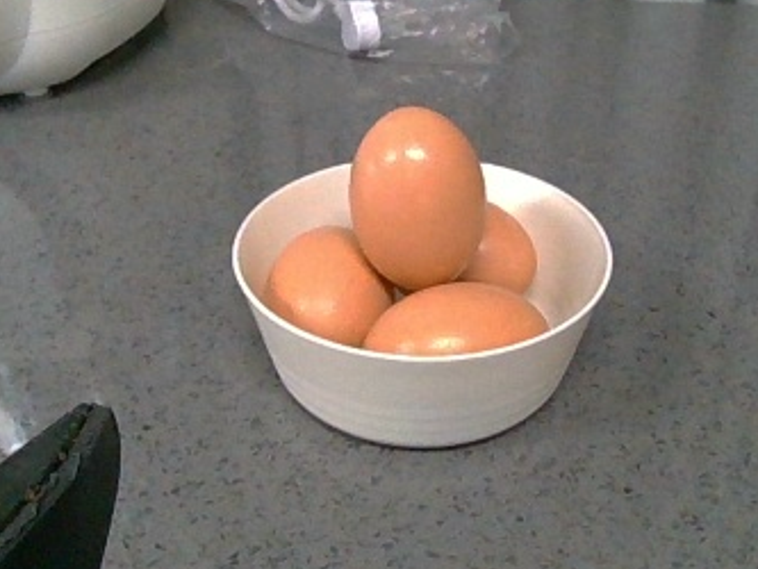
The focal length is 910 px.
[INFO] forward gap from fingertips along the gripper's pointing direction to the bowl at (399,401) (metres): 0.119
[INFO] jaw tips to the egg at (419,192) forward along the gripper's axis (metres): 0.162
